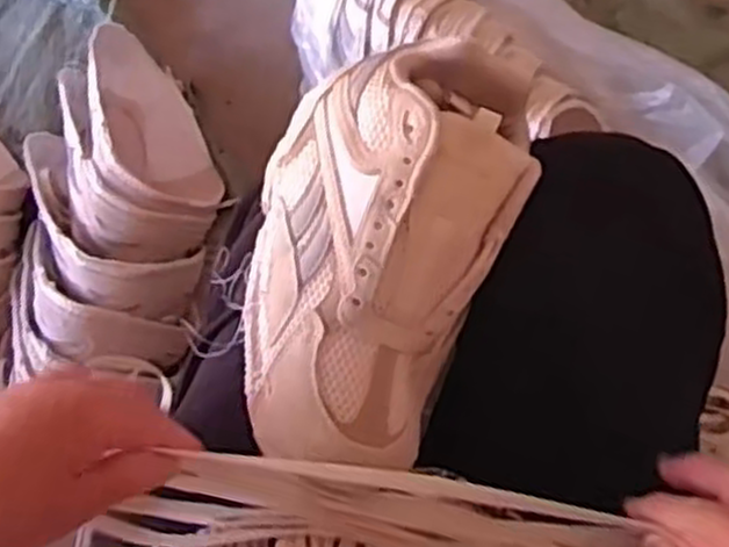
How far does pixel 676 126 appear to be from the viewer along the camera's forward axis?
782 millimetres

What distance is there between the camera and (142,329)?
2.423ft

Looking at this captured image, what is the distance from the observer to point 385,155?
42.9 cm

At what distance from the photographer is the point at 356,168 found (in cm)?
43.5

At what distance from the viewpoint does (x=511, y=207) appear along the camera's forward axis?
0.456 meters

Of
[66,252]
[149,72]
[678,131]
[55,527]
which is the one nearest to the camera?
[55,527]

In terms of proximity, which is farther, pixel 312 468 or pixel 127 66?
pixel 127 66

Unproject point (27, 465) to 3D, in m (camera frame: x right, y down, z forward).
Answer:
(-0.143, 0.081, 0.384)

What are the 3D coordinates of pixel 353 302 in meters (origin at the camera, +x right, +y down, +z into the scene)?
(-0.006, 0.014, 0.438)

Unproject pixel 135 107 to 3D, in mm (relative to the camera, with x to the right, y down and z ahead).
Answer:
(-222, -160, 853)

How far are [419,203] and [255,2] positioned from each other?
0.557 meters

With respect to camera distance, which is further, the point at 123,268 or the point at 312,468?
the point at 123,268

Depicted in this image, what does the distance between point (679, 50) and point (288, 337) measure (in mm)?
614

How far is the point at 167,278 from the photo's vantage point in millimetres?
746

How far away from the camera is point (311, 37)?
0.844 m

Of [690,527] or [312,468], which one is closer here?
[690,527]

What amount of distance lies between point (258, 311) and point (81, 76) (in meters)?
0.412

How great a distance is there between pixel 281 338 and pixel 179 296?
322 millimetres

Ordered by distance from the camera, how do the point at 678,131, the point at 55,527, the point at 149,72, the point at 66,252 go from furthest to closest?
the point at 149,72
the point at 678,131
the point at 66,252
the point at 55,527

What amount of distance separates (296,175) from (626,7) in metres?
0.576

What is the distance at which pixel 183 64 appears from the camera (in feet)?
2.972

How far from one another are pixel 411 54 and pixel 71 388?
231 mm

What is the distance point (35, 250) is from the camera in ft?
2.496
